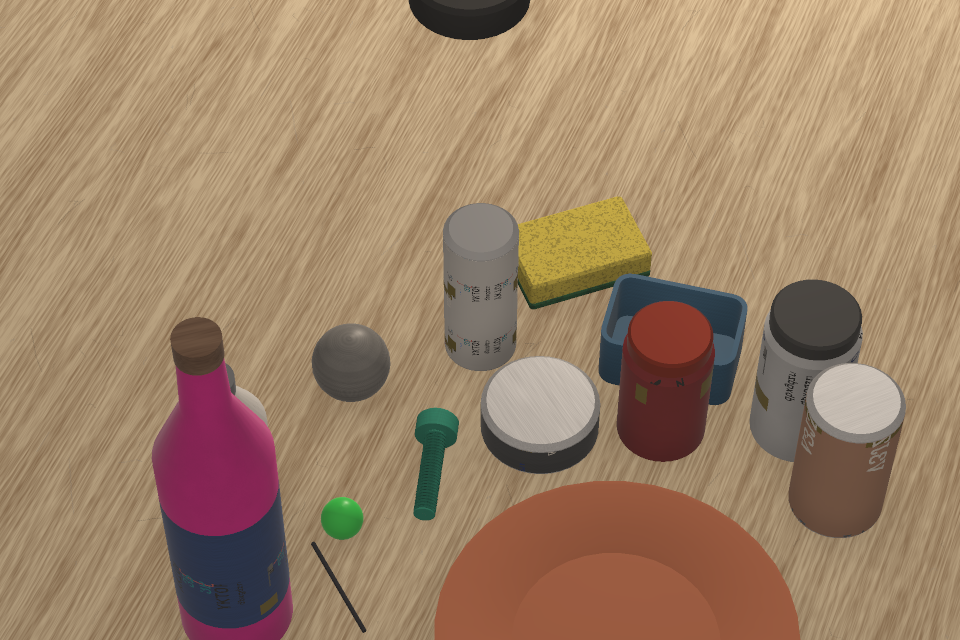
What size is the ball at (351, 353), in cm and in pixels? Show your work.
Real size ≈ 5.6 cm
Opposite edges: (351, 323), (351, 401)
Size in the image = 401 - 323 = 78 px
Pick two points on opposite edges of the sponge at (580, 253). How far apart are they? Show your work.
Real size ≈ 6.7 cm
Opposite edges: (568, 210), (591, 292)
Size in the image = √((591 - 568)² + (292 - 210)²) = 85 px
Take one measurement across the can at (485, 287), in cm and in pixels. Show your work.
Real size ≈ 5.2 cm
Opposite edges: (444, 287), (517, 287)
Size in the image = 517 - 444 = 73 px
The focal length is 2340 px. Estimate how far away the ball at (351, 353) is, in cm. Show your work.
Depth = focal length × real size / size in the image = 2340 × 5.6 / 78 = 168.0 cm
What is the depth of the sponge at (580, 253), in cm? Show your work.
Depth = focal length × real size / size in the image = 2340 × 6.7 / 85 = 184.4 cm
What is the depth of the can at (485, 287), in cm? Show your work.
Depth = focal length × real size / size in the image = 2340 × 5.2 / 73 = 166.7 cm
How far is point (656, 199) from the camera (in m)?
1.825
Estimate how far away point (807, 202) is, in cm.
182.4
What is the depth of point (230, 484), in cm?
141.9
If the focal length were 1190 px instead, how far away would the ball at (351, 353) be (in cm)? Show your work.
Depth = focal length × real size / size in the image = 1190 × 5.6 / 78 = 85.4 cm
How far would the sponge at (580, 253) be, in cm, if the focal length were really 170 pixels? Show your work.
Depth = focal length × real size / size in the image = 170 × 6.7 / 85 = 13.4 cm
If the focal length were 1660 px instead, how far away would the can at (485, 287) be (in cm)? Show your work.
Depth = focal length × real size / size in the image = 1660 × 5.2 / 73 = 118.2 cm
